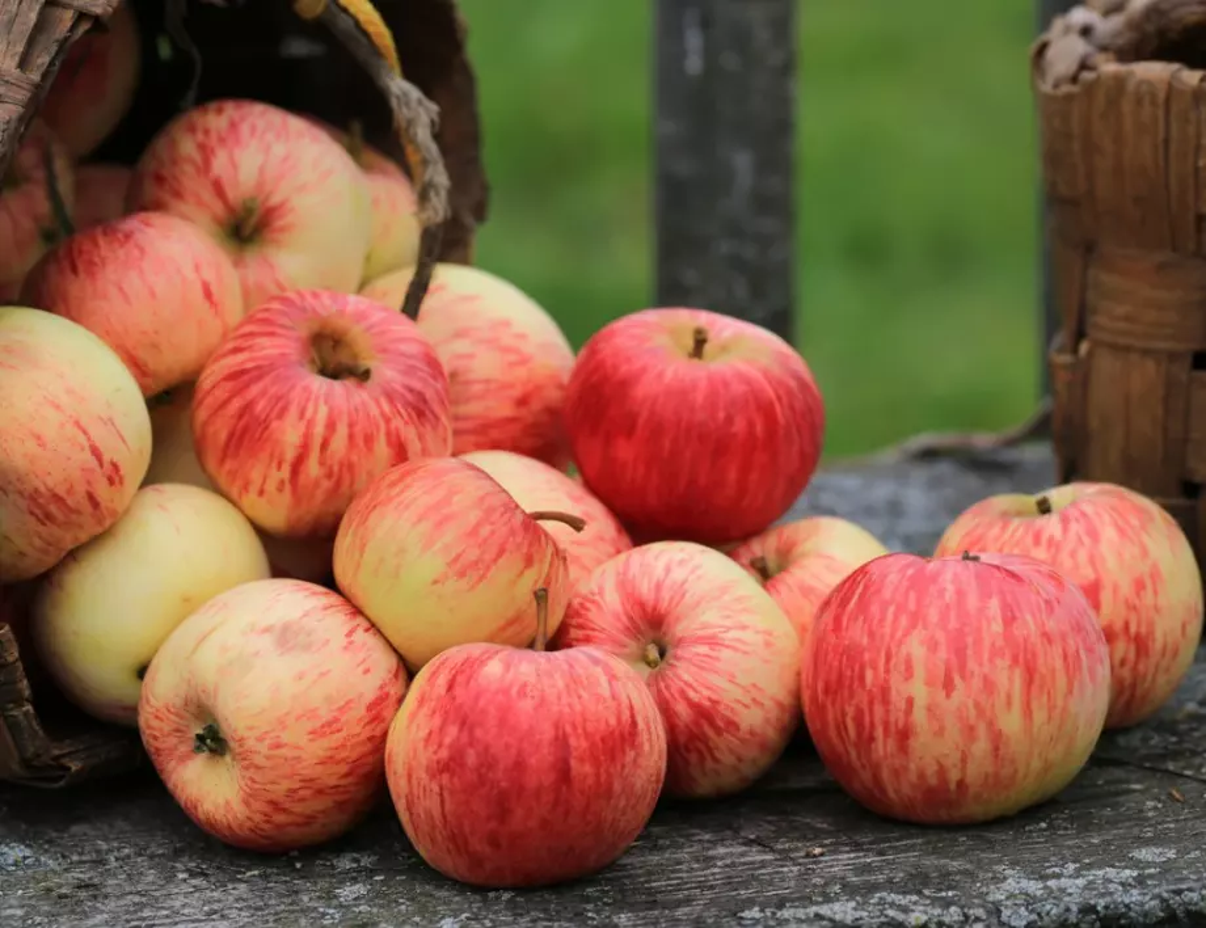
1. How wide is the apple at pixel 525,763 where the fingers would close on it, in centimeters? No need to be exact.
Width-wise, the apple at pixel 525,763 comes in at 7 centimeters.
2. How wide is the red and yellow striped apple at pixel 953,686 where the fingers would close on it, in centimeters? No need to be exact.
Width-wise, the red and yellow striped apple at pixel 953,686 comes in at 8 centimeters.
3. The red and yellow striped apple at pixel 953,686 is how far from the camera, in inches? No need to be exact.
The red and yellow striped apple at pixel 953,686 lies at roughly 28 inches from the camera.
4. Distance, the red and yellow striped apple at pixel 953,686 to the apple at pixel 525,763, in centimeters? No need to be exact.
The distance separating the red and yellow striped apple at pixel 953,686 and the apple at pixel 525,763 is roughly 11 centimeters.
